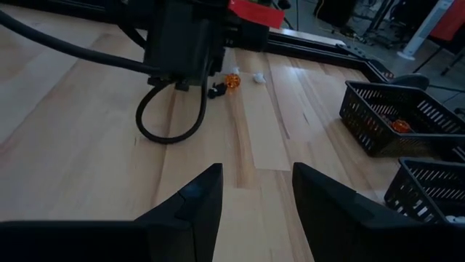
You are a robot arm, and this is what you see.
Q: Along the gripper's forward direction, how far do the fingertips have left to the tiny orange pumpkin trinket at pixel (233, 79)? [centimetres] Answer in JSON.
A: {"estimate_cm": 25.9}
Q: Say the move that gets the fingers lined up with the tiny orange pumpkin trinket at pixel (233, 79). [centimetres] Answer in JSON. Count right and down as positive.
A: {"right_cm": -1.4, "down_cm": -0.5}
